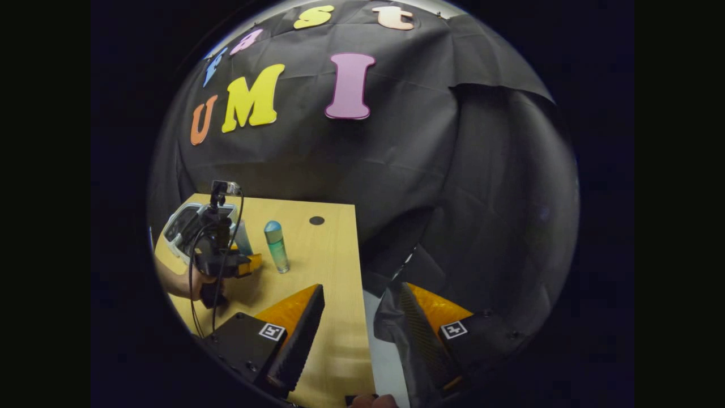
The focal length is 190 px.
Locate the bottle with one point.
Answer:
(277,247)

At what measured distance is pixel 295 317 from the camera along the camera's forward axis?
0.293ft

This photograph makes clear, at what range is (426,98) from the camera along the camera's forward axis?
55.2 cm

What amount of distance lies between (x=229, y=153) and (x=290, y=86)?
42.6 cm

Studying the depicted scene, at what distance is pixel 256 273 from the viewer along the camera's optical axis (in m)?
0.407

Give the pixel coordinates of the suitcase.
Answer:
(180, 222)

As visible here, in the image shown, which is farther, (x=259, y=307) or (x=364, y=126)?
(x=364, y=126)

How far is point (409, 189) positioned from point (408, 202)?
0.229 ft

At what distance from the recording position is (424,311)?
9.5 centimetres

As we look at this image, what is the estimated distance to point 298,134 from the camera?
626 mm

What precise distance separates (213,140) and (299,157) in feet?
1.558

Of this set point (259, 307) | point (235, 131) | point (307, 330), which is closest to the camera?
point (307, 330)

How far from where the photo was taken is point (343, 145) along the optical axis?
66.4 cm

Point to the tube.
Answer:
(244, 238)

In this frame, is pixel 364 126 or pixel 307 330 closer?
pixel 307 330

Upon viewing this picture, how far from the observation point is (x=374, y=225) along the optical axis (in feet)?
2.907

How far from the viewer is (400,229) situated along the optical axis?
0.901 m

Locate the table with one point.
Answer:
(334,266)

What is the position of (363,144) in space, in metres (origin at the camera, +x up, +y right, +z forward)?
(0.335, 0.012, 0.665)

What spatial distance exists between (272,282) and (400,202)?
64.1 centimetres

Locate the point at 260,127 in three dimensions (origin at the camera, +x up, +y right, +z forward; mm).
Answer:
(438, -408, 593)
